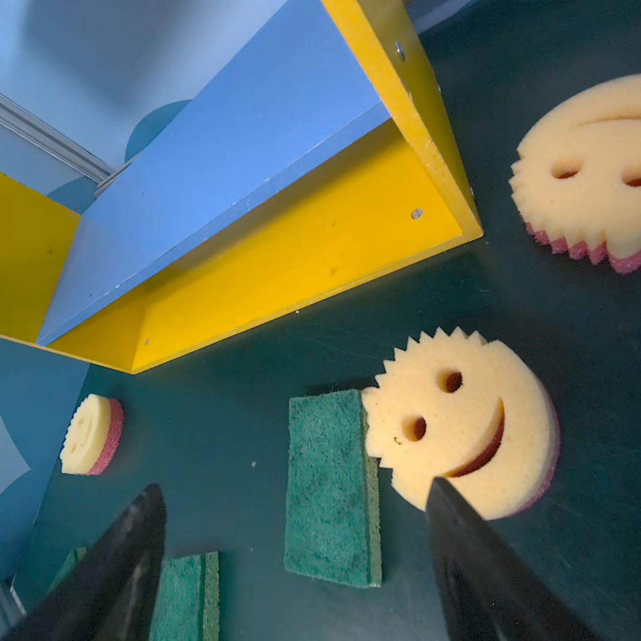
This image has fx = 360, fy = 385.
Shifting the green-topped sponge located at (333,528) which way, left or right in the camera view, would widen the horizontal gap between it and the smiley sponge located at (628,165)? left
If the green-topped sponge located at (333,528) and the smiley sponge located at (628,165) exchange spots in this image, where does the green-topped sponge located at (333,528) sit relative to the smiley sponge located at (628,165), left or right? right
